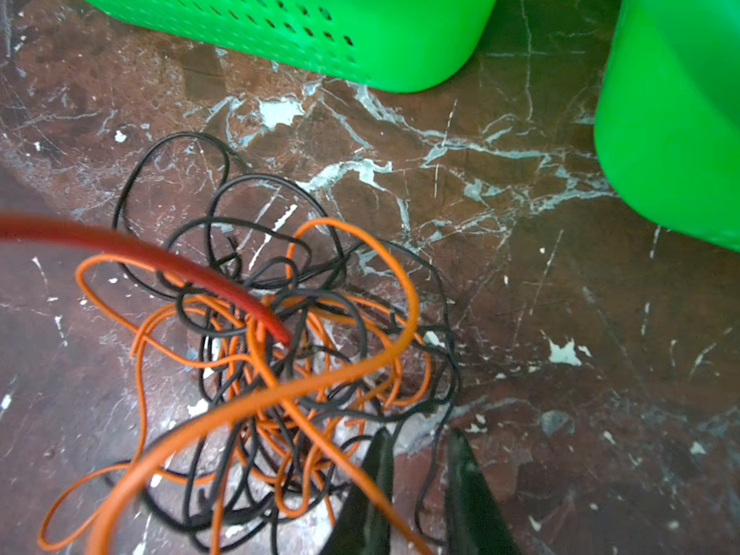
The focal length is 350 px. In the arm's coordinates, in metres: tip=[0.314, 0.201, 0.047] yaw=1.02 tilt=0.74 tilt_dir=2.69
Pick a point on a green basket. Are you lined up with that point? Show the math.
Green basket: pixel (359, 3)
Going straight down, the gripper lands at: (419, 418)
Gap right in the picture ≈ -0.012 m
Gap up in the picture ≈ 0.109 m
Picture right, in the arm's axes = (cos(yaw), sin(yaw)) = (cos(1.02), sin(1.02)) = (0.523, 0.852)
Picture up, in the arm's axes = (-sin(yaw), cos(yaw)) = (-0.852, 0.523)
Move = gap right · picture right + gap up · picture up = -0.012 · (0.523, 0.852) + 0.109 · (-0.852, 0.523) = (-0.099, 0.047) m
Target = tip + move = (0.314, 0.201) + (-0.099, 0.047) = (0.215, 0.248) m
Length of the move = √((-0.099)² + 0.047²) = 0.110 m
Lined up (within 0.02 m)? 0.110 ≥ 0.02, so no
